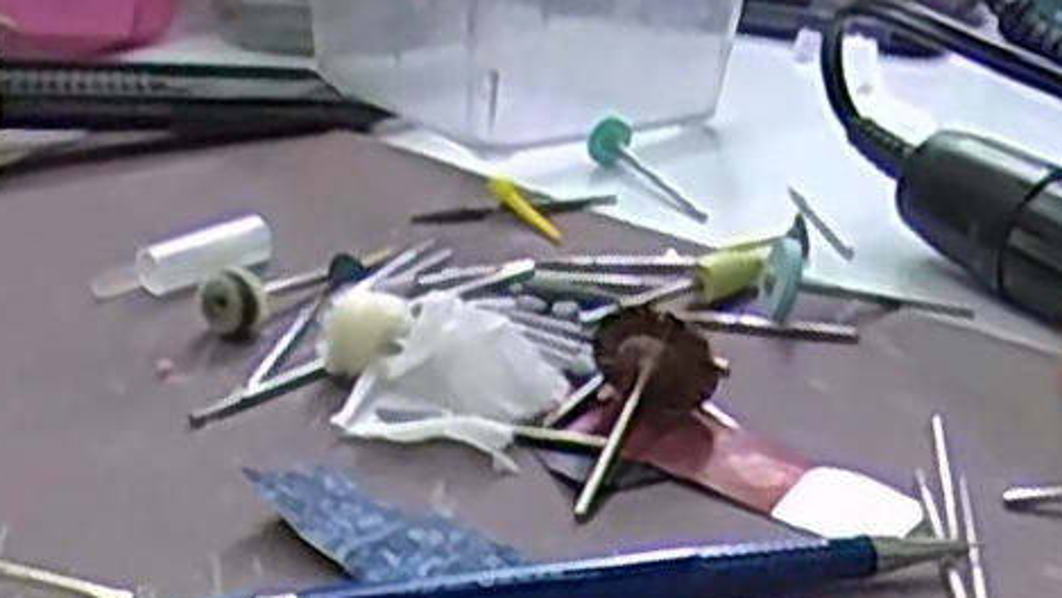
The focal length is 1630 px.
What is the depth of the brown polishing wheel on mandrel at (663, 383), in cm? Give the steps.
Edges: (573, 513), (723, 367)
True span ≈ 3.7 cm
Span in pixels = sqrt((723 - 573)^2 + (513 - 367)^2) = 209 px
Depth = focal length * true span / span in pixels = 1630 * 3.7 / 209 = 28.9 cm
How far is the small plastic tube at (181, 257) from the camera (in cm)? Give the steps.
Edges: (91, 290), (272, 236)
True span ≈ 4.0 cm
Span in pixels = sqrt((272 - 91)^2 + (290 - 236)^2) = 189 px
Depth = focal length * true span / span in pixels = 1630 * 4.0 / 189 = 34.5 cm
